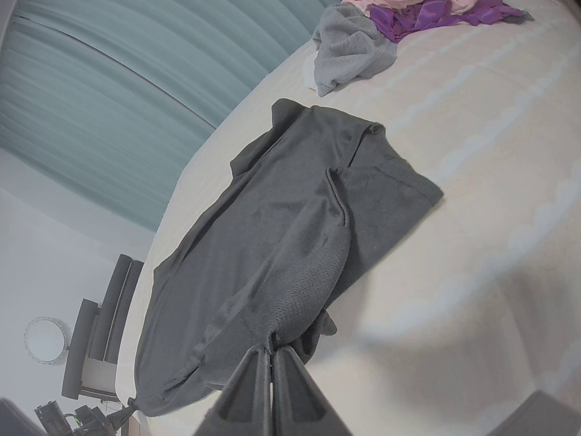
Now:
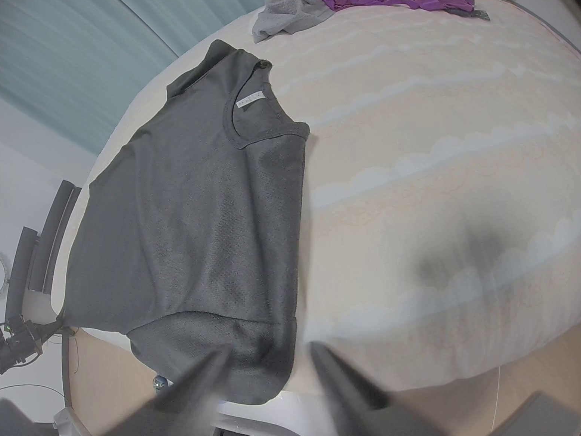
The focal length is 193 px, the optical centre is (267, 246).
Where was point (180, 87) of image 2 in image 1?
[247, 162]
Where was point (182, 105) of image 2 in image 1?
[262, 187]
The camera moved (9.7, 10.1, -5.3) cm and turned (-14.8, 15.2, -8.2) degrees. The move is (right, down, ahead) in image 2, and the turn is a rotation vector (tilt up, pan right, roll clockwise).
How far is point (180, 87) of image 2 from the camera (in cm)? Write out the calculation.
Same point in image 1: (247, 162)
Lens distortion: too large to triangulate
Estimated depth ~ 30.7 cm
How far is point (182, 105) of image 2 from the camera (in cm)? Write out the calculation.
Same point in image 1: (262, 187)
Lens distortion: too large to triangulate
Estimated depth ~ 29.2 cm
